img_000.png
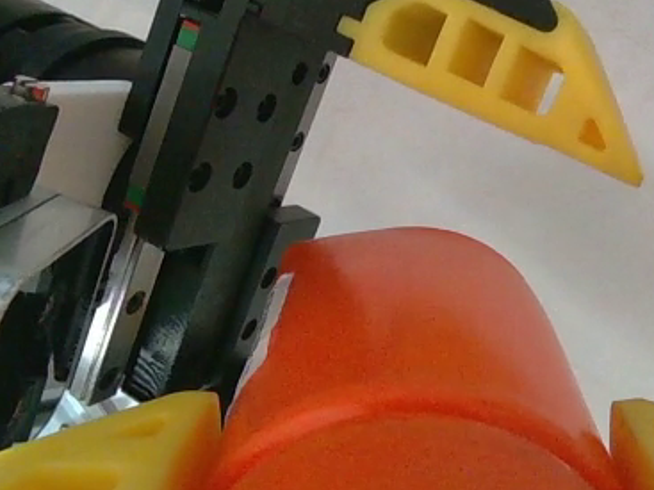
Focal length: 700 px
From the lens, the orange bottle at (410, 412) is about 7.4cm away.
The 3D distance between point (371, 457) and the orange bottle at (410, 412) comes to 0.8cm.
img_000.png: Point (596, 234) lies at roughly 28.9cm from the camera.
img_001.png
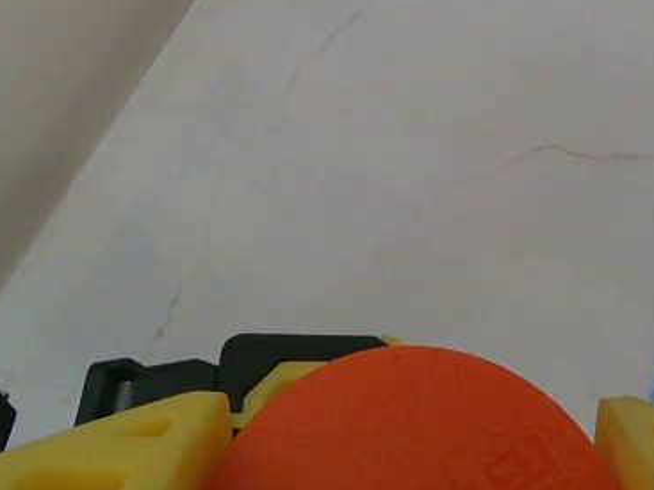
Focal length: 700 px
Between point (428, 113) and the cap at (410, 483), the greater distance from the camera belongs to point (428, 113).
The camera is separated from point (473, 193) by 42.5cm.
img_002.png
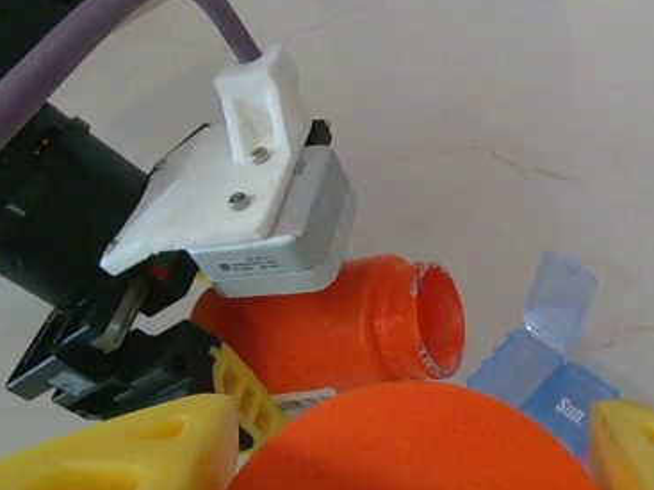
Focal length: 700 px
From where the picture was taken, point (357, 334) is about 24.1cm away.
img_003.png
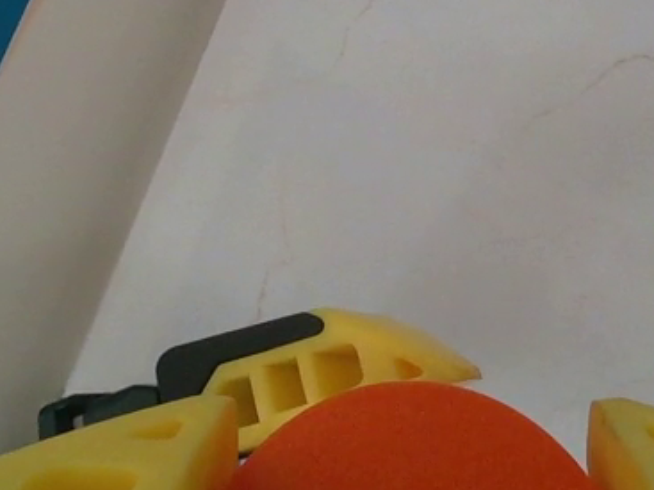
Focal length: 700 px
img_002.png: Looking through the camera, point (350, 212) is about 22.0cm away.
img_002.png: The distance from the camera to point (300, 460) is 8.5cm.
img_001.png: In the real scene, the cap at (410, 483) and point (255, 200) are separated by 45.3cm, point to point.
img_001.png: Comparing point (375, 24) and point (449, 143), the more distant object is point (375, 24).
